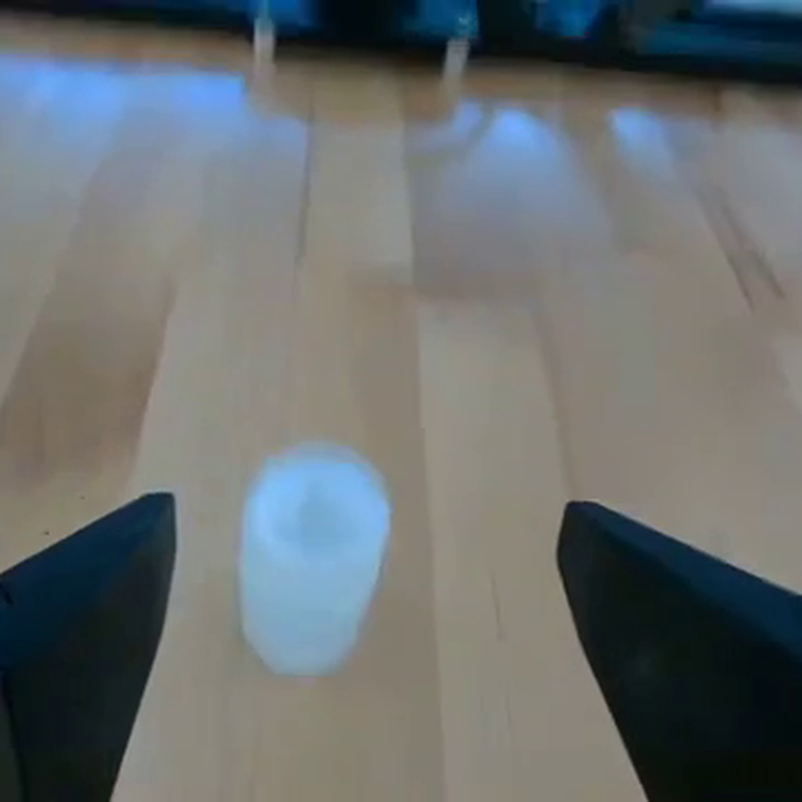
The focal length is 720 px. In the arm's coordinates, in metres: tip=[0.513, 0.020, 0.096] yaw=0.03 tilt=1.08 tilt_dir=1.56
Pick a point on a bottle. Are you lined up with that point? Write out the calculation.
Bottle: at (310, 555)
Where the gripper would land if lowered straight down: (317, 738)
Offset right in the picture ≈ -0.005 m
Offset up in the picture ≈ 0.020 m
Picture right, in the arm's axes = (cos(yaw), sin(yaw)) = (cos(0.03), sin(0.03)) = (1.000, 0.030)
Picture up, in the arm's axes = (-sin(yaw), cos(yaw)) = (-0.030, 1.000)
Move = offset right * picture right + offset up * picture up = -0.005 * (1.000, 0.030) + 0.020 * (-0.030, 1.000) = (-0.006, 0.020) m
Target = tip + move = (0.513, 0.020) + (-0.006, 0.020) = (0.507, 0.040) m
Distance to move = sqrt((-0.006)^2 + 0.020^2) = 0.021 m
Lined up (within 0.02 m)? 0.021 >= 0.02, so no
